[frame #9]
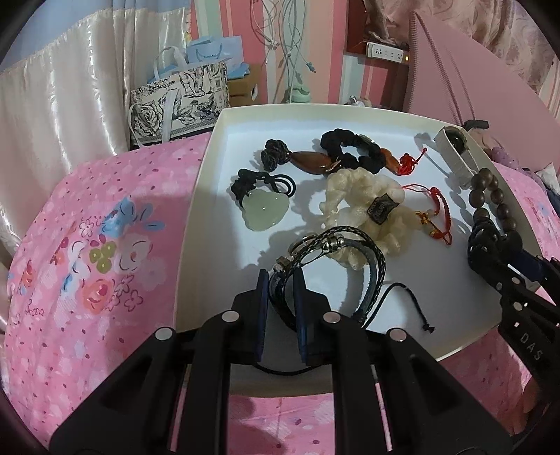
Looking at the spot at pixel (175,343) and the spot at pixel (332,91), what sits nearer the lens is the spot at pixel (175,343).
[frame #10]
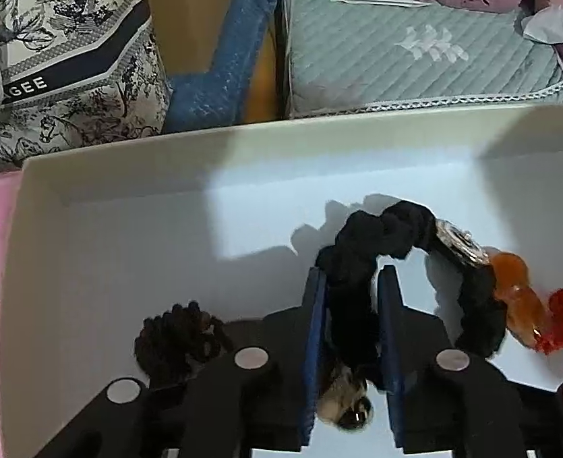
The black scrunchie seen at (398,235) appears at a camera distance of 0.129m.
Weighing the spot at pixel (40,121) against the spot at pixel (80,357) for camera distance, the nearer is the spot at pixel (80,357).
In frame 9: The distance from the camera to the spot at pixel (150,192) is 0.165m.
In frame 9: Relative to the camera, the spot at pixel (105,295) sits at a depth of 0.117m.
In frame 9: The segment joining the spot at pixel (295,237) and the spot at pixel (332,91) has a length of 0.812m.
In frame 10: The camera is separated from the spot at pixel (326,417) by 0.115m.
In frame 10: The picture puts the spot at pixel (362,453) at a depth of 0.117m.
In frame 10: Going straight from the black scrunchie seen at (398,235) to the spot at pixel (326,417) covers 0.061m.
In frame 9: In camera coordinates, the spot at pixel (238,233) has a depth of 0.153m.
